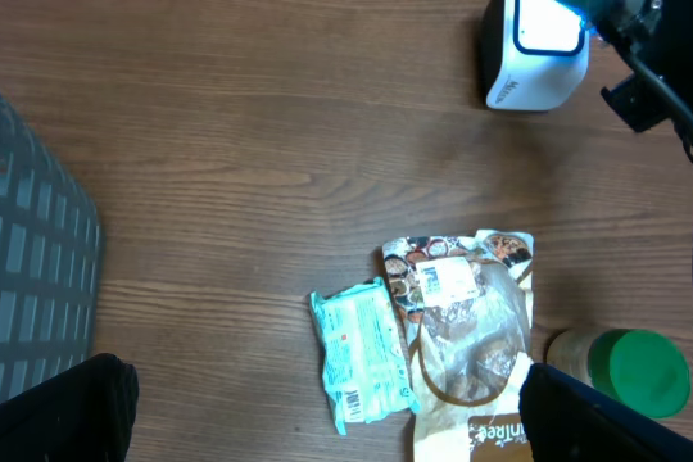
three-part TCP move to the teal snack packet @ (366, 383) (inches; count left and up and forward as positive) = [-1.4, -8.0, 7.7]
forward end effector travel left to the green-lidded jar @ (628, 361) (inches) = 6.8
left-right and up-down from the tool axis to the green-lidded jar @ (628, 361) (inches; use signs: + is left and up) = [-9.2, -6.2]
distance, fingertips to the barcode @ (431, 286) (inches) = 11.5
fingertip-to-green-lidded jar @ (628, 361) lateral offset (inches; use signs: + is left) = -9.2
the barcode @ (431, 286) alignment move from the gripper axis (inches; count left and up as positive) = [-3.8, -5.3]
